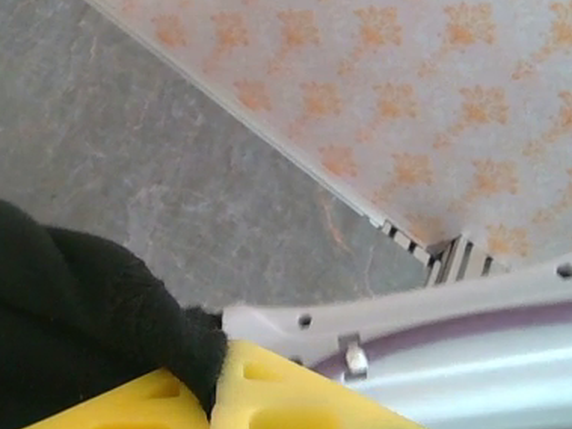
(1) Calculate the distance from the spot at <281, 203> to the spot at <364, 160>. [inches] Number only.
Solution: 6.3
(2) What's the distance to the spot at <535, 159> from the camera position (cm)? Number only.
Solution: 68.5
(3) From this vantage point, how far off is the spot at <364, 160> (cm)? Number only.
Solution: 77.8
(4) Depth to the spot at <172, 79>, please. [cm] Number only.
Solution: 68.7
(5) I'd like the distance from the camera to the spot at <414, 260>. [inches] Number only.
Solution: 28.6
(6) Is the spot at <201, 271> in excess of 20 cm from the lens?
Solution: Yes.
